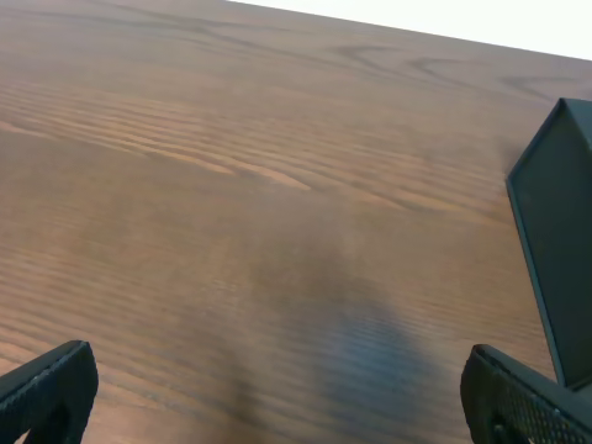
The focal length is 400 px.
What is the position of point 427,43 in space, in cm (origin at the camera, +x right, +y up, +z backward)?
(16.9, 23.1, -52.4)

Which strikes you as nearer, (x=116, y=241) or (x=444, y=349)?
(x=444, y=349)

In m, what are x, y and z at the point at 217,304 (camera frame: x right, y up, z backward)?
(-0.048, -0.050, -0.243)

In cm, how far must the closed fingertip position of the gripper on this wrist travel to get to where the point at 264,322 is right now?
14.7

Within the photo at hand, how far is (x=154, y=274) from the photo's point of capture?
0.25 meters

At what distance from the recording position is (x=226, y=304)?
0.800ft

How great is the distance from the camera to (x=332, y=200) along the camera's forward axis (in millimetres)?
313

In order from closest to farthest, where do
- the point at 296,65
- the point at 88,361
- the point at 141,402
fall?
1. the point at 88,361
2. the point at 141,402
3. the point at 296,65

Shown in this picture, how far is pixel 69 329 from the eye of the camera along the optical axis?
0.724ft

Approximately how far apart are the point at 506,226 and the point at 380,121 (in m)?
0.15

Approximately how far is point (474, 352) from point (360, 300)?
0.539 feet

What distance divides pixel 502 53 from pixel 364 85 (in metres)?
0.23

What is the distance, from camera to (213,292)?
247mm

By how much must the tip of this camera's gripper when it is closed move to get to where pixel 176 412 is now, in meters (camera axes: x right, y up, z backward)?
(-0.055, -0.063, -0.105)

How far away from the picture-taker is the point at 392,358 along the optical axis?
23.3 cm

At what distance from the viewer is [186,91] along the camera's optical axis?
1.284ft

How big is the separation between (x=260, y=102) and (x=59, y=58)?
223 mm

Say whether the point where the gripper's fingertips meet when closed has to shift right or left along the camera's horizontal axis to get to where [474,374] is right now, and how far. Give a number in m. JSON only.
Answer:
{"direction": "right", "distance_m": 0.046}

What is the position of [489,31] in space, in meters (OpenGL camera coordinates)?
(0.261, 0.259, -0.552)

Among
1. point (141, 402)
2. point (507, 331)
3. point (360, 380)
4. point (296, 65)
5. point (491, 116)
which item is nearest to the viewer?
point (141, 402)

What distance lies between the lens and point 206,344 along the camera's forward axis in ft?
0.74

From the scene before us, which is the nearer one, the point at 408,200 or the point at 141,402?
the point at 141,402

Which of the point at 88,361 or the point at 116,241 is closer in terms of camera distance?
the point at 88,361

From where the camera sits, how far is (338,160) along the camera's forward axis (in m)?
0.34

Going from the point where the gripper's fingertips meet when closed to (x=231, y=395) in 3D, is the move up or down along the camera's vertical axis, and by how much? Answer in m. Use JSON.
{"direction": "down", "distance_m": 0.057}

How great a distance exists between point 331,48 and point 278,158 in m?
0.22

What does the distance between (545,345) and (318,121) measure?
25.2cm
